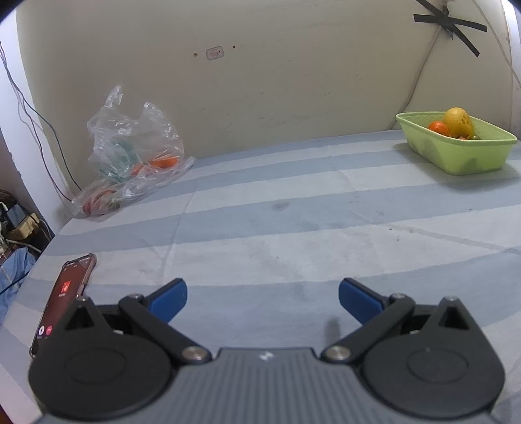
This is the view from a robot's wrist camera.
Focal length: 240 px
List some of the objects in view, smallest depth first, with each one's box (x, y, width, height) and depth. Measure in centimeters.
orange tomato: [428, 121, 22, 16], 24.3 cm
yellow fruit: [443, 107, 31, 32], 27.8 cm
clear plastic bag: [73, 86, 122, 130], 44.2 cm

